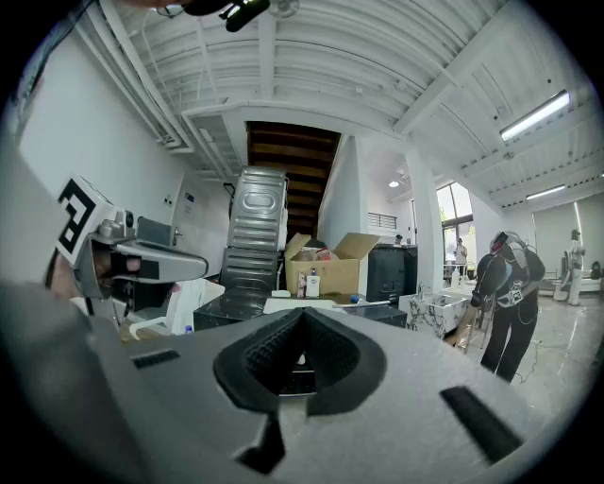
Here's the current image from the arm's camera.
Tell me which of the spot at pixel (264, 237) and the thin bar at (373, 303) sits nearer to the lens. thin bar at (373, 303)
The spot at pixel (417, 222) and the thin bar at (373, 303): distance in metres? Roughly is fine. 1.4
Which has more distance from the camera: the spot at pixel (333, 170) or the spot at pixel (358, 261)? spot at pixel (333, 170)
